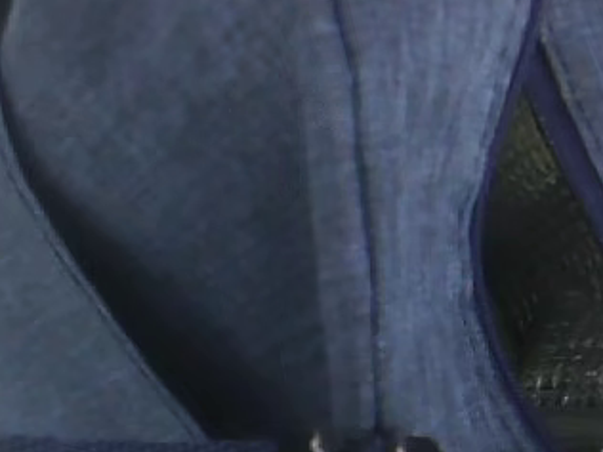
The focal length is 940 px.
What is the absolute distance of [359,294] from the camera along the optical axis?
0.108 m

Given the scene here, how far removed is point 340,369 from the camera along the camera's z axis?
0.109 metres

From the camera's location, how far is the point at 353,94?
11.0 centimetres

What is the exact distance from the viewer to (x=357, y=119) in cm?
11.0
